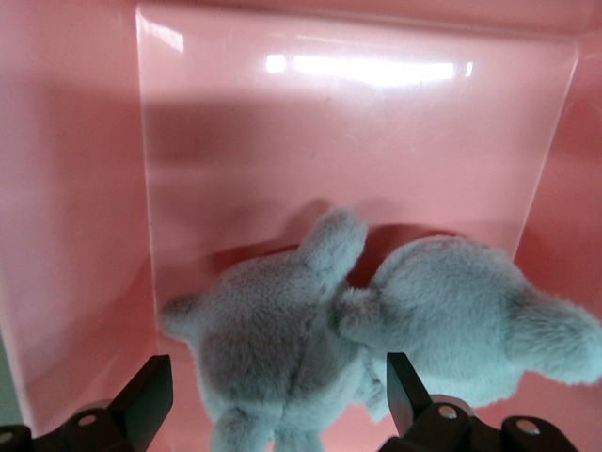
Operator: Is the pink bin at pixel 181,136 within 190 mm of the gripper's fingertips, taking the shortest straight path? Answer in JSON.
Robot: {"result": true}
Operator: Which way across the photo must the plush at pixel 289,344 be dragged so that it reaches the pink bin at pixel 181,136? Answer right or left. Answer in JSON.
Robot: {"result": "left"}
Operator: The pink bin at pixel 181,136 remains still. In the picture, must the plush at pixel 289,344 travel down or up to get to it? Answer in JSON.
Robot: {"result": "up"}
